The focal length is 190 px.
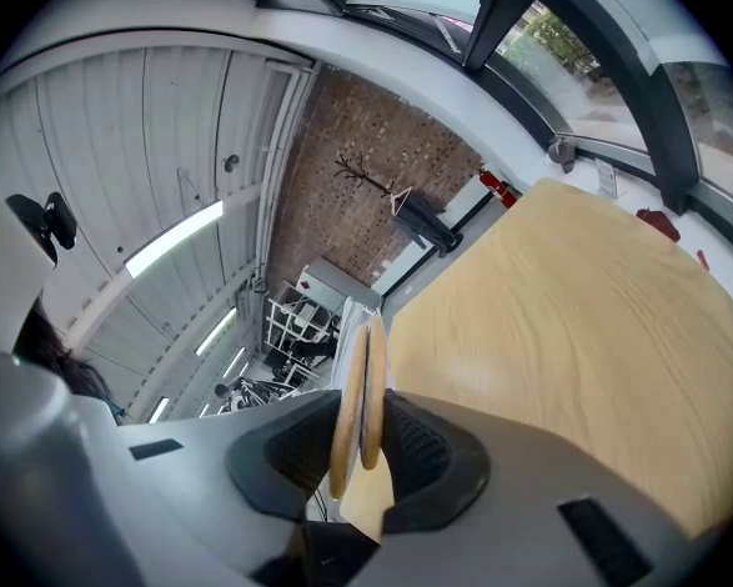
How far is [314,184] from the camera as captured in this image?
251.5 centimetres

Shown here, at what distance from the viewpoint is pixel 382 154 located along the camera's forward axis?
2.007 metres

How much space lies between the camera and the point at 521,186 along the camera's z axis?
1090 millimetres

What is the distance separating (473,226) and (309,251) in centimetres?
275.0

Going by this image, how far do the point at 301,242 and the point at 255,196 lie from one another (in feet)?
3.717

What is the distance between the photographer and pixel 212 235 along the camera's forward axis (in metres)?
2.296

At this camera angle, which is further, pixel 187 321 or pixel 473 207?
pixel 187 321

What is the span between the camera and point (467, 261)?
0.442m

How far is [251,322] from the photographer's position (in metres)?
4.897

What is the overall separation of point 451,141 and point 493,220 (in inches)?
39.32

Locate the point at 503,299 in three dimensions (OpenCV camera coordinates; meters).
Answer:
(0.228, 0.008, 0.275)

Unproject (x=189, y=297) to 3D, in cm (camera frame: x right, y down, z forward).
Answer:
(-291.0, 5.3, 240.9)

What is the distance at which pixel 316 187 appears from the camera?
2.543 metres

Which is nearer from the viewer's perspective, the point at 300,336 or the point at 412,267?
the point at 412,267

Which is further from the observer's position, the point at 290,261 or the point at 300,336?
the point at 300,336

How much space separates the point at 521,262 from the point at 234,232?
3.726m

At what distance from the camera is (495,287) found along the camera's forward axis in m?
0.308
